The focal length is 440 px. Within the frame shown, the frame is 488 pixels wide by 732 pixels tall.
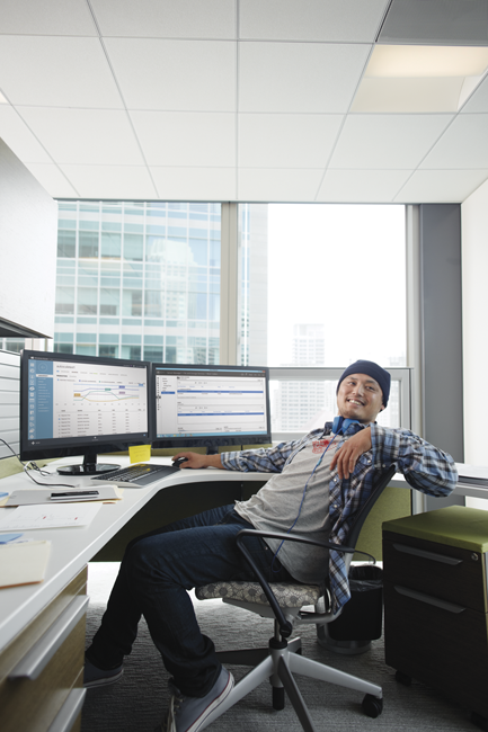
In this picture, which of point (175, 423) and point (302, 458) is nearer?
point (302, 458)

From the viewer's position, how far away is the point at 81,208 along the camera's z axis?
3348 millimetres

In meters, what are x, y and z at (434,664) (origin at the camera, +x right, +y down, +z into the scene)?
(0.58, 0.91, 1.33)

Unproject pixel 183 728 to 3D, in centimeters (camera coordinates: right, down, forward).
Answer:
(-15, 87, 105)

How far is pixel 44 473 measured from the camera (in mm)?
1507

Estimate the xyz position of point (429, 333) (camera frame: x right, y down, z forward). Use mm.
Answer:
(1356, -234, 3180)

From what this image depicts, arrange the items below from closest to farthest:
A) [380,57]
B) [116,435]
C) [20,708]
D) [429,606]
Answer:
[20,708] → [429,606] → [116,435] → [380,57]

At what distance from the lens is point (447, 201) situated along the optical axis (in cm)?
318

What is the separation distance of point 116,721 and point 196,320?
2.47 m

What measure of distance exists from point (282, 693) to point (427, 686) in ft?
1.65

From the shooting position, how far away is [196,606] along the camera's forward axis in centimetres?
203

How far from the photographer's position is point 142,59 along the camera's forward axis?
1.96m

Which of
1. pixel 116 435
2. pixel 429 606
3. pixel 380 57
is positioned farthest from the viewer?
pixel 380 57

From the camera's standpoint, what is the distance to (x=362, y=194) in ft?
10.2

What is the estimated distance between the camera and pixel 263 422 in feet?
6.80

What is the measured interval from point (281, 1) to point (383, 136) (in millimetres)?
1007

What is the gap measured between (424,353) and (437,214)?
3.39 feet

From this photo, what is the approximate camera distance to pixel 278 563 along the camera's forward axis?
1.21 meters

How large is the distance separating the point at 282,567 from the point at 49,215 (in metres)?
1.58

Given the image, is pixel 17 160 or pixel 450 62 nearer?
pixel 17 160

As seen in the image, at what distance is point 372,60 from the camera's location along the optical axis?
204cm

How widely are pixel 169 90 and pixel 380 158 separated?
4.30 ft
